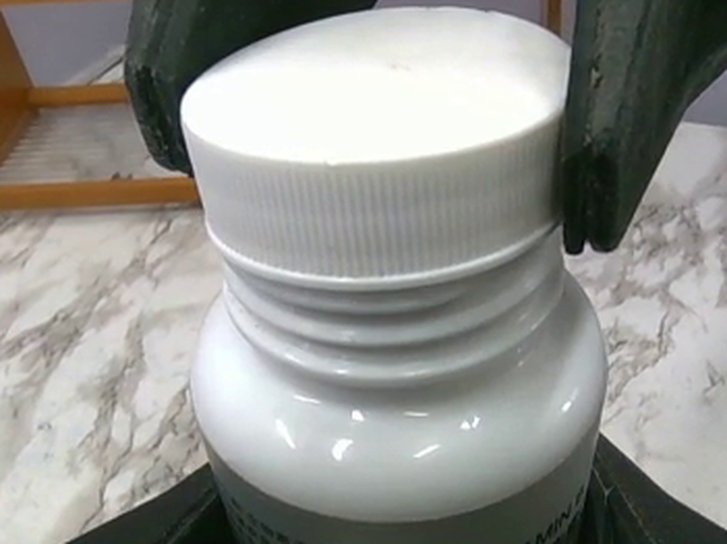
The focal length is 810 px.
**Question:** Tell me the distance from the camera to pixel (500,402). Reply in plain English.
**Answer:** It's roughly 83 millimeters from the lens.

**Question:** Does pixel (504,228) lie farther from the camera than pixel (288,19)? True or false?
**Answer:** False

**Question:** please estimate depth for pixel (392,464)
Reply in plain English.
**Answer:** 81 millimeters.

**Question:** How far does pixel (475,520) lie from the point of view of this shot? Reply in plain English.
**Answer:** Close to 85 millimeters.

